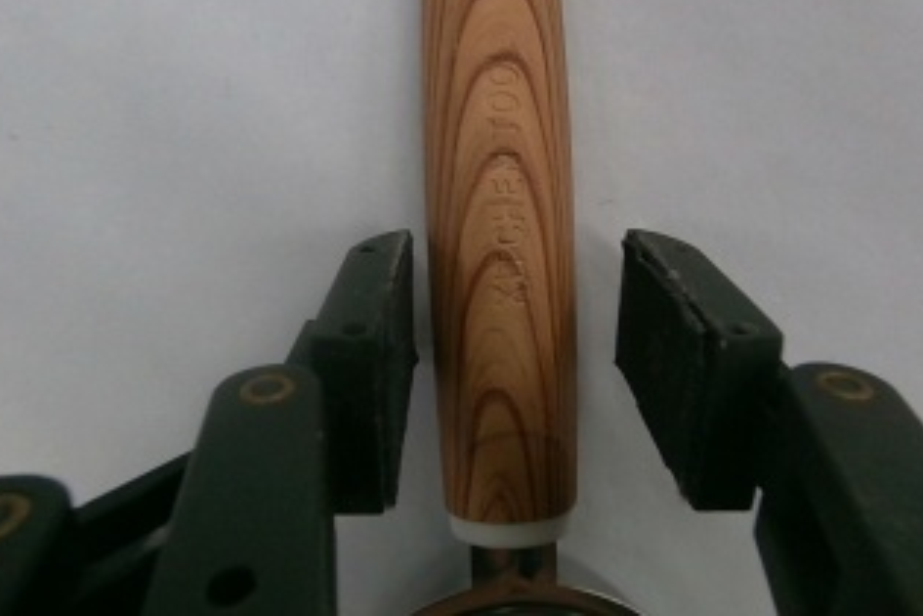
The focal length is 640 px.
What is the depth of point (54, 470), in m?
0.111
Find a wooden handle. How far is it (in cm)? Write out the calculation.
Position in the image: (493, 51)
Opposite edges: (427, 220), (571, 215)
Span in the image = √((571 - 427)² + (220 - 215)²) = 144 px
Actual span ≈ 2.2 cm
Distance = focal length · actual span / span in the image = 640 · 2.2 / 144 = 9.8 cm
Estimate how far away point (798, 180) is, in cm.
11.4
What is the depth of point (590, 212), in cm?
11.3
